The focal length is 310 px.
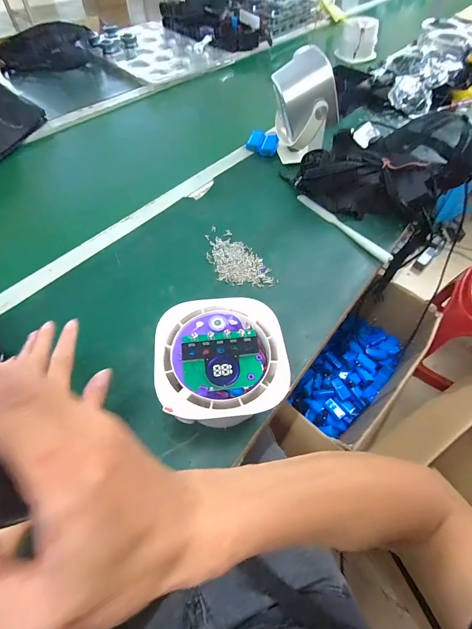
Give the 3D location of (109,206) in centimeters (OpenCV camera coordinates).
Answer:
(-47.6, -40.7, 115.3)

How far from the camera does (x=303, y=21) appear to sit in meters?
1.33

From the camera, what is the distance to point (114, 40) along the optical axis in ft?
3.37

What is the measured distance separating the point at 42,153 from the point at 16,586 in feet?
3.63

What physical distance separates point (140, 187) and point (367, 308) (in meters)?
0.97

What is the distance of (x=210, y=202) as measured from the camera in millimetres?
641

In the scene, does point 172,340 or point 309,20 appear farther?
point 309,20

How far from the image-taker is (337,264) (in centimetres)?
56.8

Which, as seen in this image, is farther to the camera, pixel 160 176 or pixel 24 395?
pixel 160 176

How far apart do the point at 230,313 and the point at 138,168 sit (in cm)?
104.2

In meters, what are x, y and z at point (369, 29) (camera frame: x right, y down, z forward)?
(0.449, -0.961, 1.038)

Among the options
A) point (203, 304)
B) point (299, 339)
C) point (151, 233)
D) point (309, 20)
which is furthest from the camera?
point (309, 20)

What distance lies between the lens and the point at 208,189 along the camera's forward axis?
66.2 cm

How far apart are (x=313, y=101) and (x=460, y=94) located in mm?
649

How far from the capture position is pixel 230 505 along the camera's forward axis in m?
0.17

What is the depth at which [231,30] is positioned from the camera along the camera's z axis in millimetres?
1126

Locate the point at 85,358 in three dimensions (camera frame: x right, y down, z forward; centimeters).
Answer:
(-19.4, 5.7, 39.4)

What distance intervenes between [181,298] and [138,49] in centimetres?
108.6

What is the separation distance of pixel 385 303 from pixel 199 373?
35.66 inches

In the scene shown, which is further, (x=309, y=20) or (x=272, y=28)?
(x=309, y=20)

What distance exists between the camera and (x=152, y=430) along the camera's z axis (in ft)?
1.22

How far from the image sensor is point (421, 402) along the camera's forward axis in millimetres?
1096

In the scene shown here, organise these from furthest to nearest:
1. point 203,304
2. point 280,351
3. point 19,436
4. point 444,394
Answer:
point 444,394 > point 203,304 > point 280,351 > point 19,436
